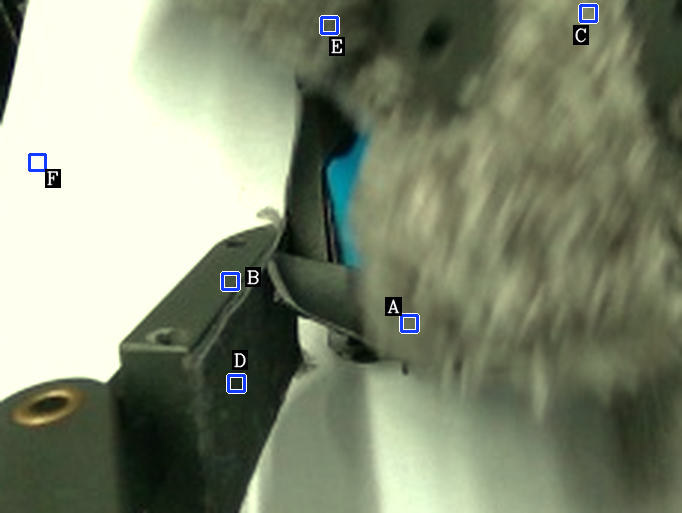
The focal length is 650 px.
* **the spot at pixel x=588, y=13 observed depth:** 59 millimeters.
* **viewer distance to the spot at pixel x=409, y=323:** 60 millimeters.
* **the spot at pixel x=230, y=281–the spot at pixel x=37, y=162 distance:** 89 millimeters.
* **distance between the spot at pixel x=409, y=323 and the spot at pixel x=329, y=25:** 33 millimeters.
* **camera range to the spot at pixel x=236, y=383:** 72 millimeters.
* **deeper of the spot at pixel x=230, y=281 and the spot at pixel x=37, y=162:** The spot at pixel x=37, y=162.
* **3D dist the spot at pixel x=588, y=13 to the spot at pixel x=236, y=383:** 53 millimeters.
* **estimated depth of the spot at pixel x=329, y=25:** 69 millimeters.
